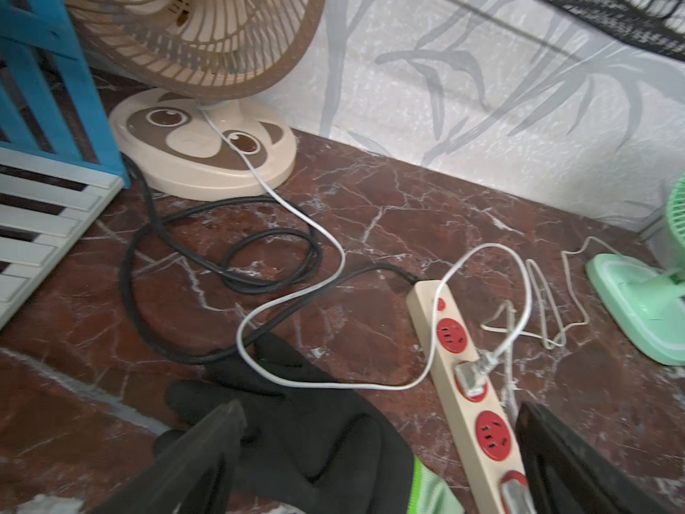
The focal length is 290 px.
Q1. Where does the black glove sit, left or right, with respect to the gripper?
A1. left

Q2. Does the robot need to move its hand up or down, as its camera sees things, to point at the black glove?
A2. down

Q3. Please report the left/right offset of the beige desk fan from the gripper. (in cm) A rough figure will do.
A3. left by 16 cm

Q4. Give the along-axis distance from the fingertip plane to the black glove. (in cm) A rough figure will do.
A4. ~7 cm

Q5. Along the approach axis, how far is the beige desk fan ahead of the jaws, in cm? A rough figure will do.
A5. ~26 cm

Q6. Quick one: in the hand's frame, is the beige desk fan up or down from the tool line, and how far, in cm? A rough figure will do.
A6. up by 13 cm

